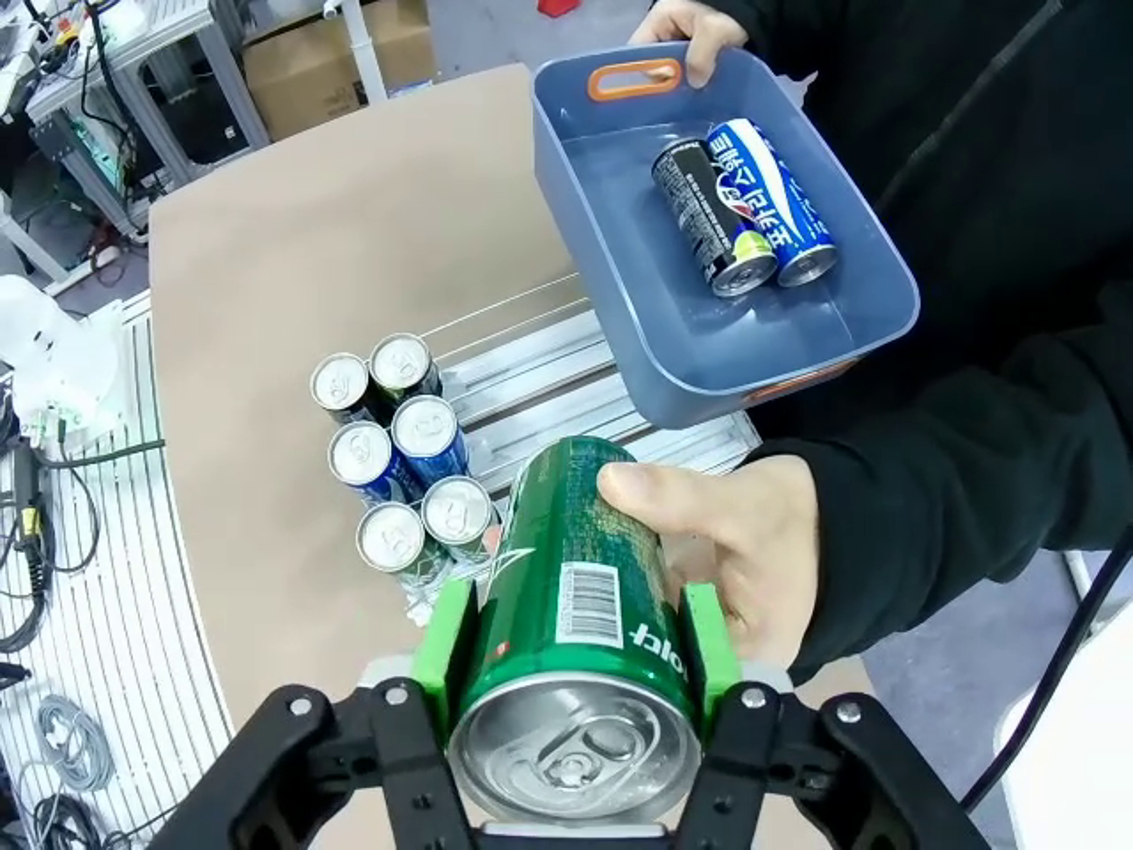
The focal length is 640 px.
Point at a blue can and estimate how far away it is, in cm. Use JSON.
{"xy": [427, 429], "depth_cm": 48.5}
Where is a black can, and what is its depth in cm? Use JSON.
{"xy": [737, 261], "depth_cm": 40.1}
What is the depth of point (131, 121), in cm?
134.2
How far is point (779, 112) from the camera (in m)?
0.432
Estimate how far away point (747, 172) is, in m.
0.420
